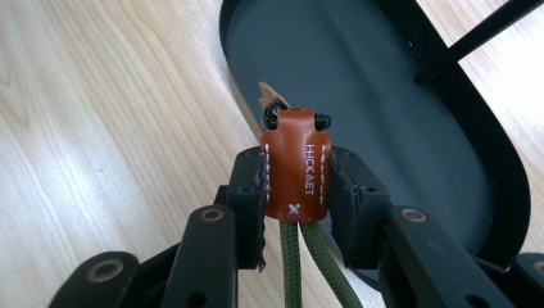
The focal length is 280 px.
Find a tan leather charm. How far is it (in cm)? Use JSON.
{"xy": [295, 145], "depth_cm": 8.6}
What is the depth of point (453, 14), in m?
0.250
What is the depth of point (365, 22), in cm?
24.6
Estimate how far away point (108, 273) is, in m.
0.054
